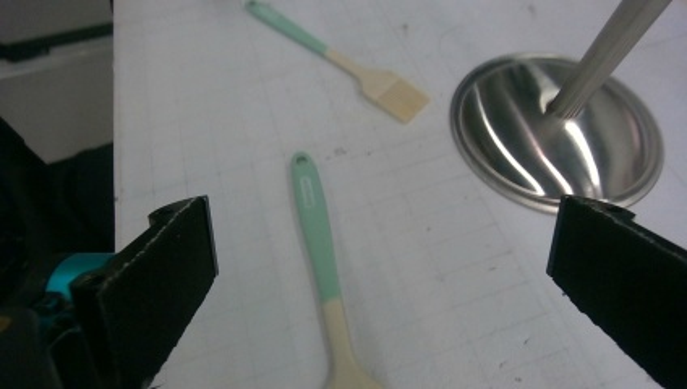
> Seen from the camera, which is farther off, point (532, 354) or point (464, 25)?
Point (464, 25).
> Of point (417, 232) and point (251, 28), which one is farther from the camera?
Point (251, 28).
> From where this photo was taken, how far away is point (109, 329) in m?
0.055 meters.
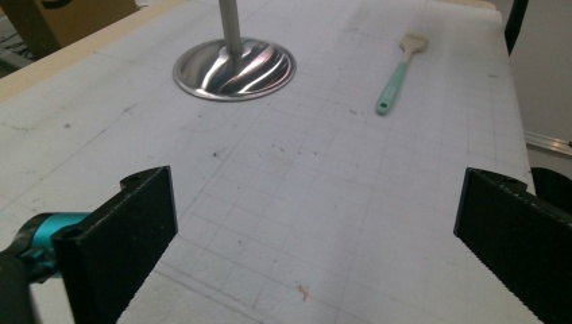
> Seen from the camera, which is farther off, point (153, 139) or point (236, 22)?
Point (236, 22).
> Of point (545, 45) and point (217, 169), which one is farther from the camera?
Point (545, 45).
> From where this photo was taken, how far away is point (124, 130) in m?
0.280 meters.
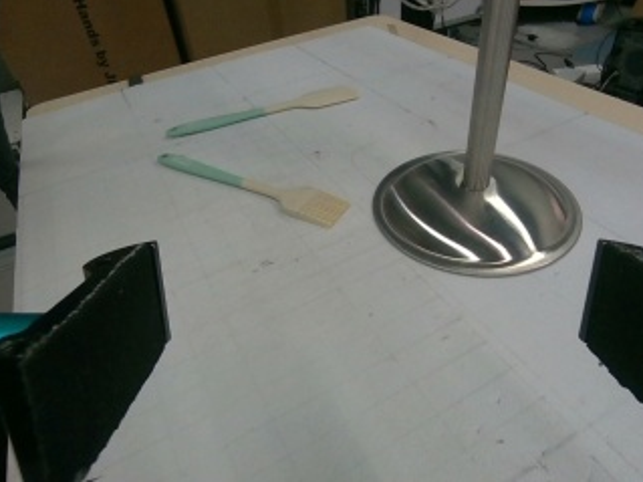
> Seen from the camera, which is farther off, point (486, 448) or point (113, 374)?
Point (486, 448).
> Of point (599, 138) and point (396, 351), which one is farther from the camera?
Point (599, 138).
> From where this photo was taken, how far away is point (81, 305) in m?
0.064 meters.
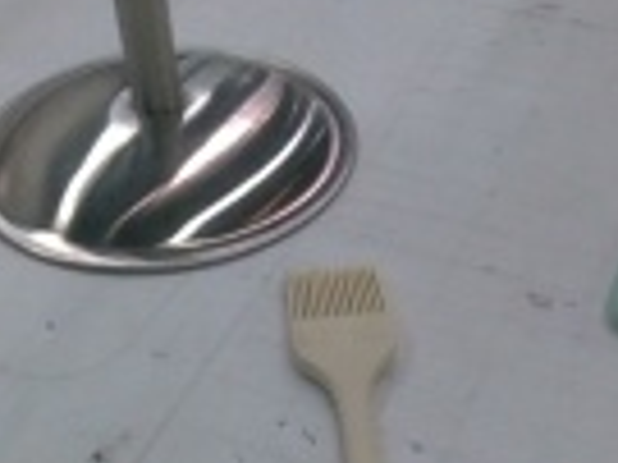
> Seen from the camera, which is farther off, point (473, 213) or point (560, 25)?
Point (560, 25).
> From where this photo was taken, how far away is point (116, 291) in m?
0.328 meters.
